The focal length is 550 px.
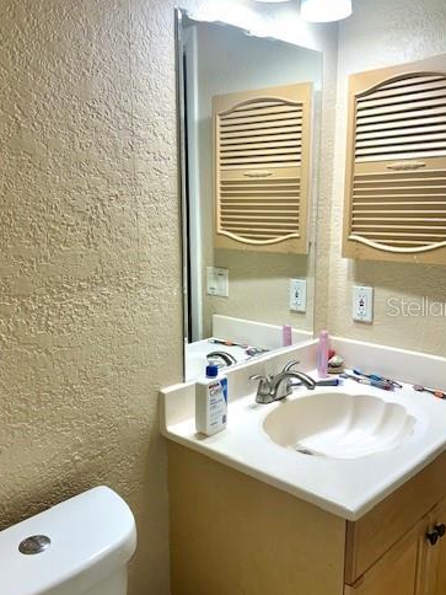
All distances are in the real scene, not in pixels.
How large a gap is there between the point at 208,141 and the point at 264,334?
25.2 inches

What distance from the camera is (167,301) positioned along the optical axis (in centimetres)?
141

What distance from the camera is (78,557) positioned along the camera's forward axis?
1.00 m

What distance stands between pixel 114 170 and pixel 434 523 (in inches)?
46.3

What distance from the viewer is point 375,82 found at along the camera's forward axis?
5.34 feet

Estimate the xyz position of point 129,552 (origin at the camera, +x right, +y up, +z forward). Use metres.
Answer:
(-0.19, -0.51, 1.07)

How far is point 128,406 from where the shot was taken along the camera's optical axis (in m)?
1.36

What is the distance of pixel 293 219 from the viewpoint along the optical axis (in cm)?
179

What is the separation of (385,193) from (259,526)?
3.30ft

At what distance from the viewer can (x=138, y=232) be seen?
1323 mm

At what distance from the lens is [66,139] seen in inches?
45.5

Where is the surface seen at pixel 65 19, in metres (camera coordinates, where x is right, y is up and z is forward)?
(-0.32, 0.57, 1.12)

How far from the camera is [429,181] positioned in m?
1.55

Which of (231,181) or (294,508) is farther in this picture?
(231,181)

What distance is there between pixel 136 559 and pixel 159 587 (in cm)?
14

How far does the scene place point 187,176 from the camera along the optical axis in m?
1.44

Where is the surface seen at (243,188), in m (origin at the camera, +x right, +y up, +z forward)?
(0.06, 0.33, 1.68)

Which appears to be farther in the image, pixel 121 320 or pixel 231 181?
pixel 231 181

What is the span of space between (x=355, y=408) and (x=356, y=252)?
485 mm

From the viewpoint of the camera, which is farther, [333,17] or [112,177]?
[333,17]

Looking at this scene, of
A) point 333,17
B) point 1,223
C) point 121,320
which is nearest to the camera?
point 1,223

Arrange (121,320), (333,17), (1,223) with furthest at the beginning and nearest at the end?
(333,17)
(121,320)
(1,223)

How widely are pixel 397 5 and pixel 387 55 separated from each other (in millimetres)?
138
